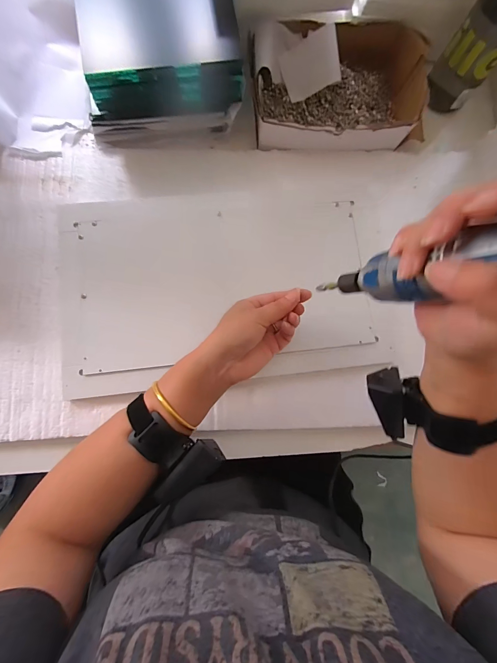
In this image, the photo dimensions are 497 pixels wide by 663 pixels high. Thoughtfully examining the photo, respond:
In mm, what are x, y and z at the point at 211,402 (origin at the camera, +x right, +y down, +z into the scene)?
(-39, 74, 313)

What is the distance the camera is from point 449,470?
27.5 centimetres

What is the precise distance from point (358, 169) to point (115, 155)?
1.166ft

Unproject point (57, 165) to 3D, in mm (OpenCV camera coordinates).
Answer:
(-269, -234, 426)

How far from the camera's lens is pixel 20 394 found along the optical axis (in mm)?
378

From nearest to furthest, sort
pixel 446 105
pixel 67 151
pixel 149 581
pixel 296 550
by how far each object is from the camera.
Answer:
pixel 149 581
pixel 296 550
pixel 67 151
pixel 446 105

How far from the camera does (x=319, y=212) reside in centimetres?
42.3

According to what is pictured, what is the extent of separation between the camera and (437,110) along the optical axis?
0.491 m

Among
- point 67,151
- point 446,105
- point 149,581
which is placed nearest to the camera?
point 149,581

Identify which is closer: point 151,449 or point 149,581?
point 149,581

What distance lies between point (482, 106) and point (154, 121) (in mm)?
524

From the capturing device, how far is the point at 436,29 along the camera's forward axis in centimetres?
43.6

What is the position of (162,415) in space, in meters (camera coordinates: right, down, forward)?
(-0.082, 0.080, 0.289)

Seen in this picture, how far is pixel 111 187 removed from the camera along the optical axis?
42.3 centimetres

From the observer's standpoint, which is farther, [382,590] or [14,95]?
[14,95]

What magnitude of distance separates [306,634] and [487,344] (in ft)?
0.676

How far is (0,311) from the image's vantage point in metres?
0.391

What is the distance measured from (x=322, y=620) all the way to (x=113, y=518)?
0.201 metres

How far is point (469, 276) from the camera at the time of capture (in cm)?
15.2

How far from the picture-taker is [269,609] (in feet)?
0.663

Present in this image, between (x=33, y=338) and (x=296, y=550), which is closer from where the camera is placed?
(x=296, y=550)

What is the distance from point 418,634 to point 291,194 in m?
0.453

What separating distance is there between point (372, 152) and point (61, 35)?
1.680ft
